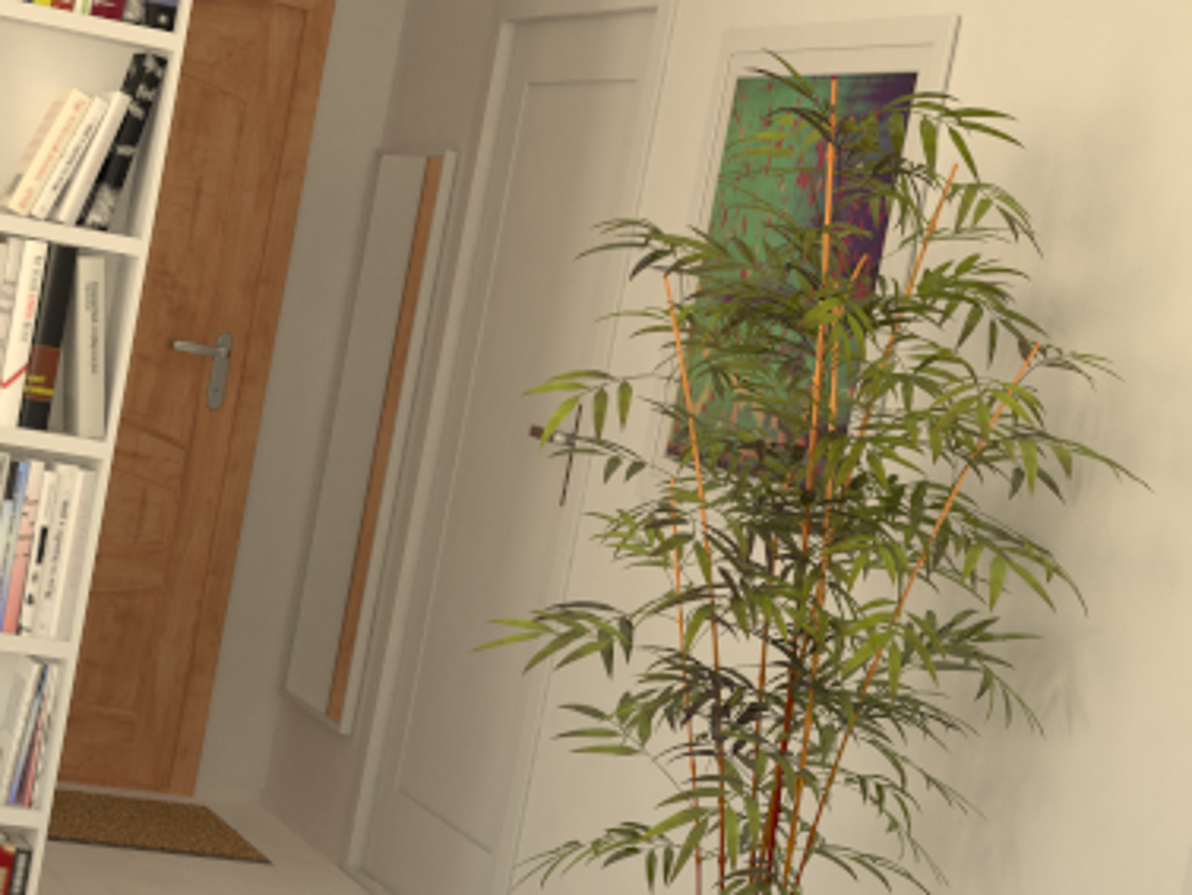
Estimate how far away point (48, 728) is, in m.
5.003
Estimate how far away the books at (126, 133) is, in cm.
491.5
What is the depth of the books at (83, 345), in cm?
495.2
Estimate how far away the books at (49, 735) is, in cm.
500.0
